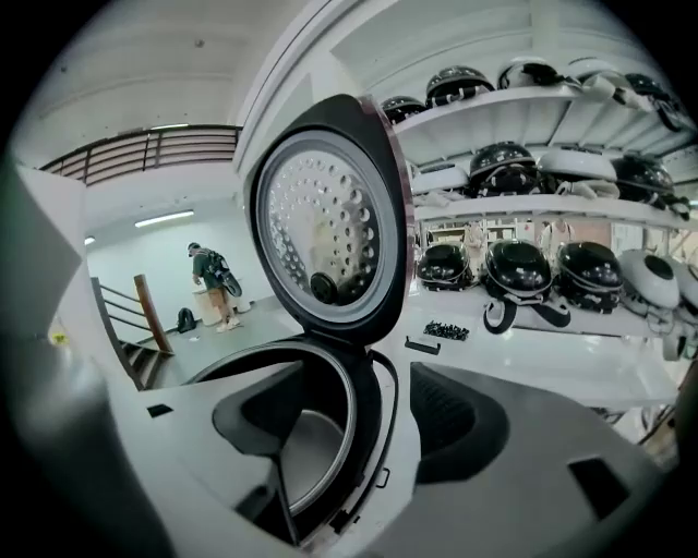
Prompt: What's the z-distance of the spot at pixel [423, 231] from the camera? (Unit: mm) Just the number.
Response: 1241

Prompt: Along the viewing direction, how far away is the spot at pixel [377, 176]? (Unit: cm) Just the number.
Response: 11.0

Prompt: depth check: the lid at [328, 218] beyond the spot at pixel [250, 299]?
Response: No.

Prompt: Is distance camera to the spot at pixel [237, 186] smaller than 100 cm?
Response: No.

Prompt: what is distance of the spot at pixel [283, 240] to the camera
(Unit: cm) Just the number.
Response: 23.1

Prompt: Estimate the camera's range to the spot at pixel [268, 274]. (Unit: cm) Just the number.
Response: 27.2

